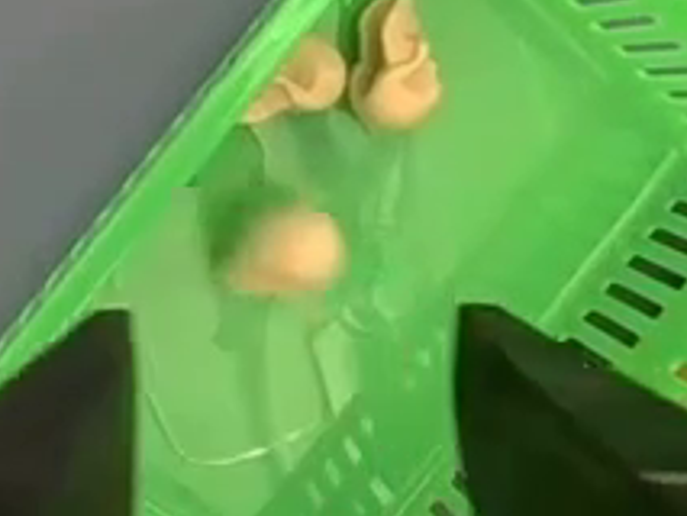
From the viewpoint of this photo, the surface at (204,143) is 13.0 cm away.
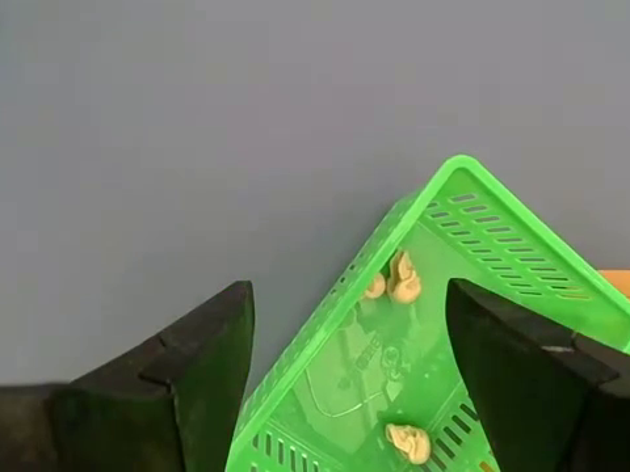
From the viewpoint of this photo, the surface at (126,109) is 18.0 cm away.
